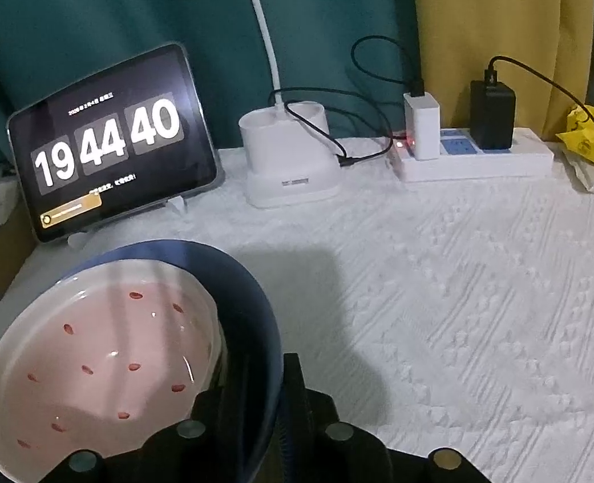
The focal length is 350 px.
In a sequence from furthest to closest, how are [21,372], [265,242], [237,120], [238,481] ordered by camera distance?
[237,120], [265,242], [21,372], [238,481]

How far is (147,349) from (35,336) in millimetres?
64

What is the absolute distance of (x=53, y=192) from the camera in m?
0.34

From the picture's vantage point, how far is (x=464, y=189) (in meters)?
0.32

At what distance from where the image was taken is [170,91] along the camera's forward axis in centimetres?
34.9

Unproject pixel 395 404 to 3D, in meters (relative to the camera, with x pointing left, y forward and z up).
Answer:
(-0.061, 0.188, -0.095)

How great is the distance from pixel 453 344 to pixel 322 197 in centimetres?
19.2

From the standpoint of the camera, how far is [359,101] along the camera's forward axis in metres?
0.39

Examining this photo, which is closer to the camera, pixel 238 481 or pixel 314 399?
pixel 238 481

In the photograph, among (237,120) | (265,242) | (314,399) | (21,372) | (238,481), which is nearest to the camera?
(238,481)

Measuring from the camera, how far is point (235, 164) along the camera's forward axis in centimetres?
42.1

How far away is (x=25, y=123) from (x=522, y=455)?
0.56 metres

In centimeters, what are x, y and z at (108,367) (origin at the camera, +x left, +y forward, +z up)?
(10.5, 16.6, -6.9)

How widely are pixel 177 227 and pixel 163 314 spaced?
0.20 m

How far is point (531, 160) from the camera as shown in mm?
314

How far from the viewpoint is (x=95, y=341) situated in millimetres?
165

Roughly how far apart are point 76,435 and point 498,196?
38.6 cm

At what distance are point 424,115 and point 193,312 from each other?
0.27m

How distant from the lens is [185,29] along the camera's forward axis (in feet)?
1.11

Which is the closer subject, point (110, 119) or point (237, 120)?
point (110, 119)

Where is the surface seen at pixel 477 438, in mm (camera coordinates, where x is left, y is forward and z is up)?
(-108, 160, -109)

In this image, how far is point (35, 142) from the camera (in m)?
0.33
